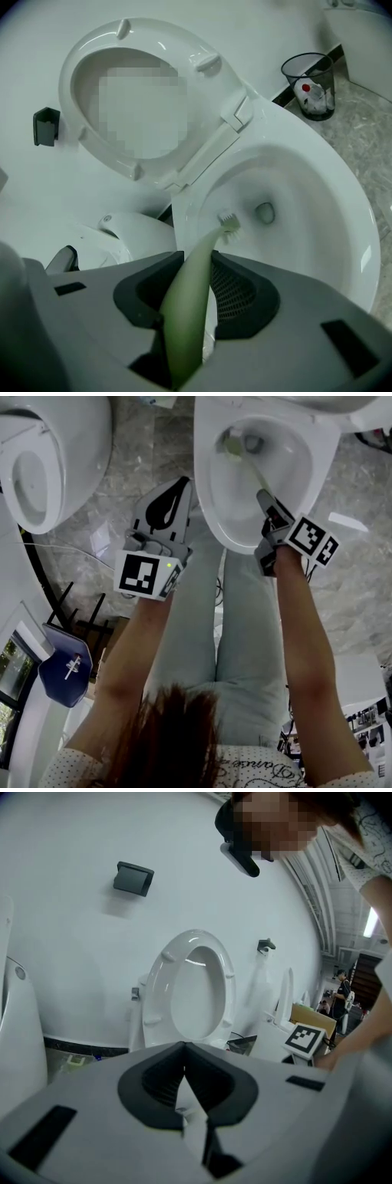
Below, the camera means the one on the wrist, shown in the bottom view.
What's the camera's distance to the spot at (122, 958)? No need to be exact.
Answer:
about 20 in
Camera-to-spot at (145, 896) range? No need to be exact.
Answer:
about 18 in
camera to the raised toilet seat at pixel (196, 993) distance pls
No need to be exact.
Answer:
about 17 in
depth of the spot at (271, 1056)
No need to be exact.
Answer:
about 35 in
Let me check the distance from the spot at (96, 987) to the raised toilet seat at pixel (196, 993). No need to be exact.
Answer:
about 20 in
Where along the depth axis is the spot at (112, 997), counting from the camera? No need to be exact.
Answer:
about 20 in
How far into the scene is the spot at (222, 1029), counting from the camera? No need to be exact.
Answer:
about 18 in
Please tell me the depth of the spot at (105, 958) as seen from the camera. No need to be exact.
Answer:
about 18 in
